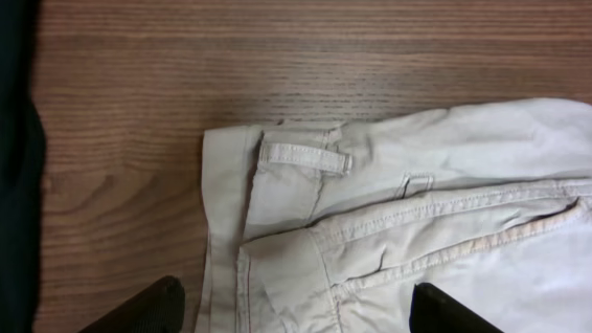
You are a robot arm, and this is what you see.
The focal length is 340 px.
Q: What distance separates point x=128, y=229 from point x=40, y=27, in centimeters?
A: 14.2
Q: Determine whether point x=198, y=138 is positioned at a distance of less than 10 centimetres from the camera. (Y/N)
A: N.
Q: How far away from the viewer does point x=287, y=61 sit, in centimeters?
A: 23.6
Q: What is the true 3D distance from point x=287, y=61 to point x=37, y=124, in centimeters?
A: 16.8
Q: Based on this photo, what's the distance between point x=51, y=217 and point x=94, y=309, in centimeters?
A: 6.9
